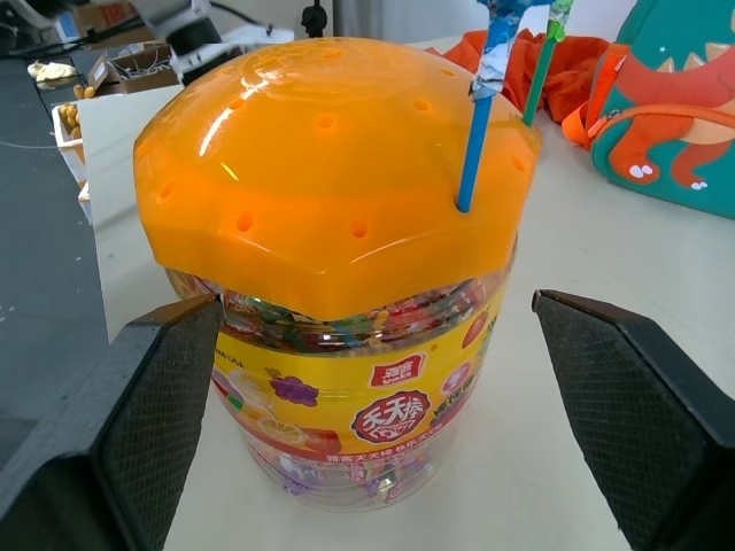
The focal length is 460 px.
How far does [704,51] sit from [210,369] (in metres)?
0.550

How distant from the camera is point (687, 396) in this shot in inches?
2.39

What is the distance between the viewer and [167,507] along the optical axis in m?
0.070

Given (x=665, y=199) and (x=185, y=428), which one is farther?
(x=665, y=199)

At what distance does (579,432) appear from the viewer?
0.276 ft

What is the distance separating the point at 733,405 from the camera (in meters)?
0.061

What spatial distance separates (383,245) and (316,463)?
0.130m

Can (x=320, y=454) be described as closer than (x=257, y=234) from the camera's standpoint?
No

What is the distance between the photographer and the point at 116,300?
0.372 meters

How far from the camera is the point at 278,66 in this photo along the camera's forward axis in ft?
0.450

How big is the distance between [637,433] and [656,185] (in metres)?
0.509

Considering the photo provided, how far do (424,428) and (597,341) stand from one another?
0.121m

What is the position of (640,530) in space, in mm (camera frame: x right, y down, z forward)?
(42, 38, 67)

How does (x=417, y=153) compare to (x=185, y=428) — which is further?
(x=417, y=153)

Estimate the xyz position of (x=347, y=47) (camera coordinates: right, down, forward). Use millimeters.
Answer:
(-5, -76, 153)

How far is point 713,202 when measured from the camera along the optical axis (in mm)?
467

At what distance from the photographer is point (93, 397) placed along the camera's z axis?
2.37 inches

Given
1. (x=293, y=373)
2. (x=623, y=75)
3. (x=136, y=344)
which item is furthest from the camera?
(x=623, y=75)

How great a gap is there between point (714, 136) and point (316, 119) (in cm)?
50.1

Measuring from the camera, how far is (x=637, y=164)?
475 mm

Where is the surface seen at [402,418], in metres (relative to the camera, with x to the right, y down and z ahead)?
(0.016, 0.055, 0.170)

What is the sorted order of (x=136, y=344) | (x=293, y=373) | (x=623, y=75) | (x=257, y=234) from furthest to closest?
(x=623, y=75), (x=293, y=373), (x=257, y=234), (x=136, y=344)

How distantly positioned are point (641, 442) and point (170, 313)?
0.080m
